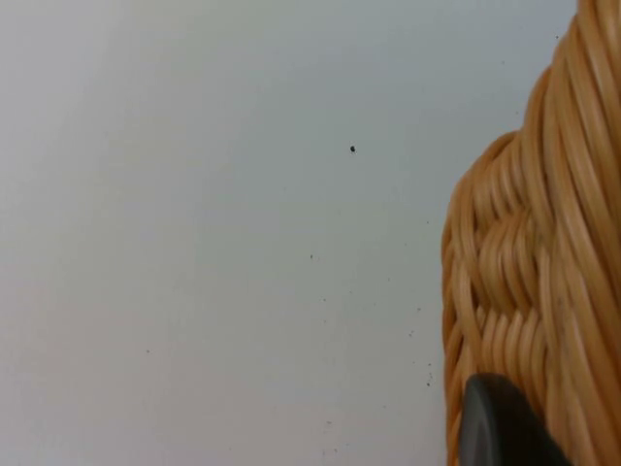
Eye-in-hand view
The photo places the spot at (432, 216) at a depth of 26.9 cm.
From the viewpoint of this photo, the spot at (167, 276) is 21.9 cm away.
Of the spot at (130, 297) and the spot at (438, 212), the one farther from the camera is the spot at (438, 212).
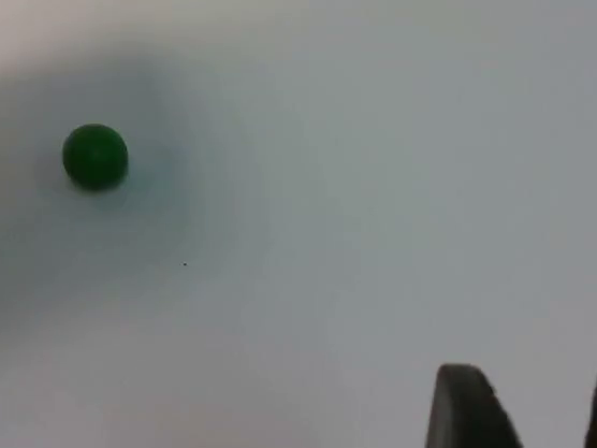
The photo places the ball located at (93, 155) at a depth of 43.4 cm.
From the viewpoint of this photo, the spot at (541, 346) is 40.6 cm away.
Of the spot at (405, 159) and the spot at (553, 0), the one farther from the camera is the spot at (553, 0).
